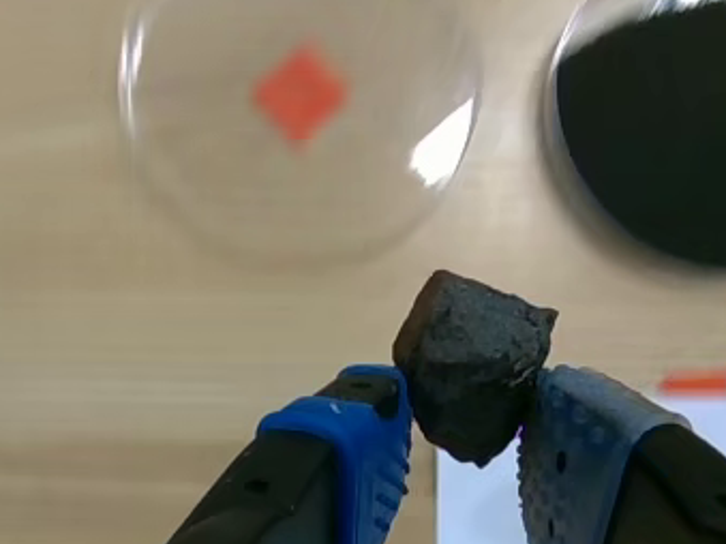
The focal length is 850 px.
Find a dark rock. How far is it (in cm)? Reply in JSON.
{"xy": [472, 348], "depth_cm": 13.6}
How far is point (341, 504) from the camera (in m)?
0.123
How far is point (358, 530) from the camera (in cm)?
12.7
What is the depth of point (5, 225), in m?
0.203
